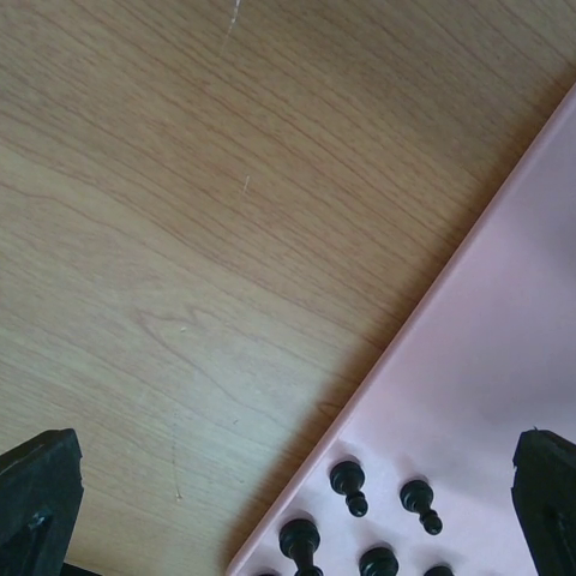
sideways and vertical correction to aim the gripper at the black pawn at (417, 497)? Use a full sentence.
The sideways and vertical offset from the gripper's axis to the black pawn at (417, 497) is 55 millimetres to the right and 106 millimetres down.

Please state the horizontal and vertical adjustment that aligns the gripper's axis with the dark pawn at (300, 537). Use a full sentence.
Centering the claw on the dark pawn at (300, 537) means moving it 2 millimetres to the right and 118 millimetres down.

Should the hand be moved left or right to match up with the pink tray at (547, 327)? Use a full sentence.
The lateral correction needed for the pink tray is to the right.

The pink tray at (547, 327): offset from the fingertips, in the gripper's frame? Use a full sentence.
The TCP reaches the pink tray at (547, 327) after a tool-frame translation of 112 millimetres to the right, 31 millimetres down and 111 millimetres forward.

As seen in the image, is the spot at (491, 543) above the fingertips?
No.

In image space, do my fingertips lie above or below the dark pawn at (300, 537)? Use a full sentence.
The fingertips appear above the dark pawn at (300, 537) in the picture.

